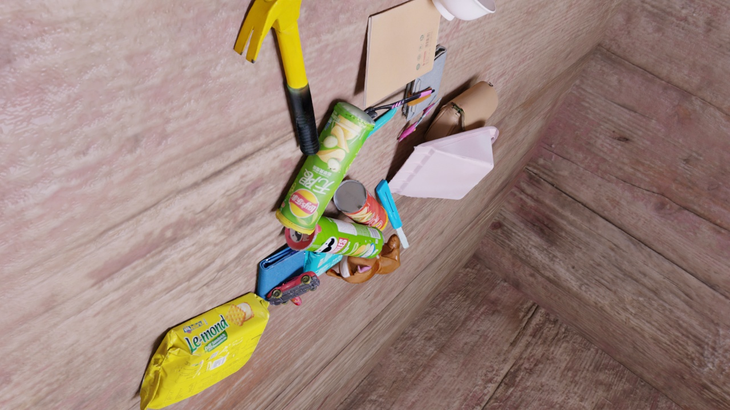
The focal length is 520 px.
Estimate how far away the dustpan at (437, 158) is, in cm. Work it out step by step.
Edge pixels: (389, 185), (493, 157)
Actual size across the line of sight ≈ 25.8 cm
Size in the image = √((493 − 389)² + (185 − 157)²) = 108 px
Depth = focal length × actual size / size in the image = 520 × 25.8 / 108 = 124.2 cm
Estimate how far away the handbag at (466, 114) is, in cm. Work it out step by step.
Edge pixels: (425, 140), (497, 93)
Actual size across the line of sight ≈ 20.9 cm
Size in the image = √((497 − 425)² + (140 − 93)²) = 86 px
Depth = focal length × actual size / size in the image = 520 × 20.9 / 86 = 126.4 cm
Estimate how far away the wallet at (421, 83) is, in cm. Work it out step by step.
Edge pixels: (447, 52), (402, 110)
Actual size across the line of sight ≈ 14.6 cm
Size in the image = √((447 − 402)² + (110 − 52)²) = 73 px
Depth = focal length × actual size / size in the image = 520 × 14.6 / 73 = 104.0 cm
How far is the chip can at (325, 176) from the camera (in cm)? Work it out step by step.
Edge pixels: (358, 107), (291, 229)
Actual size across the line of sight ≈ 22.5 cm
Size in the image = √((358 − 291)² + (229 − 107)²) = 139 px
Depth = focal length × actual size / size in the image = 520 × 22.5 / 139 = 84.2 cm
